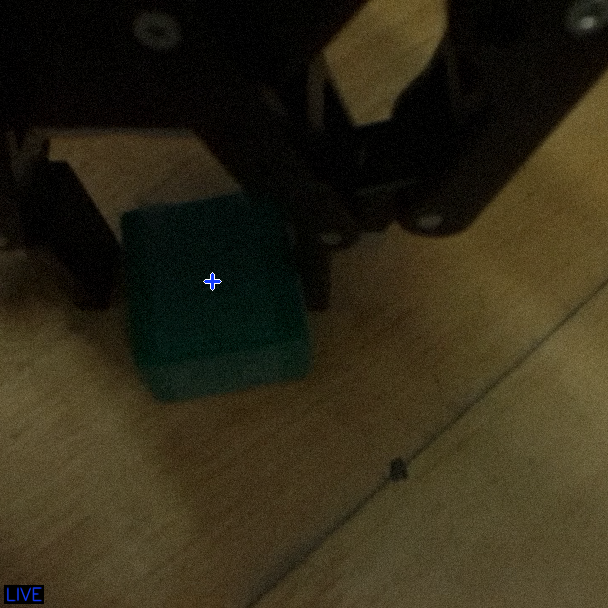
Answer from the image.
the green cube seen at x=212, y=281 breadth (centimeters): 4
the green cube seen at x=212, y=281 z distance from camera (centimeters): 15
